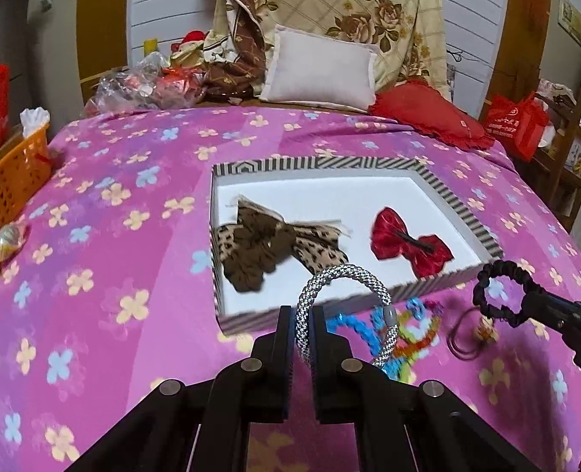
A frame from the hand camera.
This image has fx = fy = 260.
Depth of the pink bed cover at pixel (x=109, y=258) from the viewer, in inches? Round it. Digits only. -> 10
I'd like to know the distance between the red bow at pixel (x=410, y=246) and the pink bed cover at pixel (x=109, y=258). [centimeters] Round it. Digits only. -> 34
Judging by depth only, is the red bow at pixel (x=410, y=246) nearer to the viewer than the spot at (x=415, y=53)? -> Yes.
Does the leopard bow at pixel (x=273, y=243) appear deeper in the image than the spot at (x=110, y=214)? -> No.
